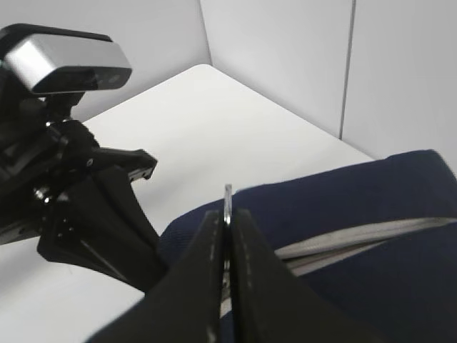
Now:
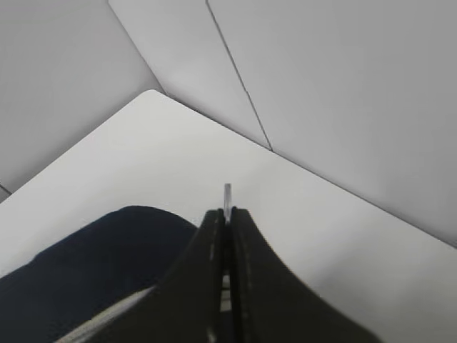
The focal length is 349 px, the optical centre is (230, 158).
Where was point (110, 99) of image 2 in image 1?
[166, 63]
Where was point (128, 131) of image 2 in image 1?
[186, 96]
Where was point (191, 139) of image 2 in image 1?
[257, 116]
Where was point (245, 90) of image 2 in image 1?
[342, 84]
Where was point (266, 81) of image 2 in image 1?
[376, 81]
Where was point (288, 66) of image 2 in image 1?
[411, 73]
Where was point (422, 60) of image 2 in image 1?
out of view
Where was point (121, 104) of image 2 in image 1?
[173, 70]
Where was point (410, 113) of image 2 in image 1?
out of view
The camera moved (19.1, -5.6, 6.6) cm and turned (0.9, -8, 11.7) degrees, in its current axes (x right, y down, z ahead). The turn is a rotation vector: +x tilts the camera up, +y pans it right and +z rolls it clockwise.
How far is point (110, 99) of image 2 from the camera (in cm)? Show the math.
Same point in image 1: (166, 63)
Lens distortion: small
With the camera's turn undone = (166, 63) rotated by (-0.9, 8, -11.7) degrees = (198, 80)
Disparity in x = 198 − 110 = 88 px
Pixels from centre = 198 − 230 = -32 px
Depth = (focal length × move right − pixels from centre × move ahead) / disparity = (349 × 19.1 − (-32) × 6.6) / 88 = (6665.9 − (-211.2)) / 88 = 6877.1 / 88 = 78.1 cm
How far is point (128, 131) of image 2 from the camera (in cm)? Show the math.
Same point in image 1: (186, 96)
Lens distortion: small
With the camera's turn undone = (186, 96) rotated by (-0.9, 8, -11.7) degrees = (224, 107)
Disparity in x = 224 − 128 = 96 px
Pixels from centre = 224 − 230 = -6 px
Depth = (focal length × move right − pixels from centre × move ahead) / disparity = (349 × 19.1 − (-6) × 6.6) / 96 = (6665.9 − (-39.6)) / 96 = 6705.5 / 96 = 69.8 cm
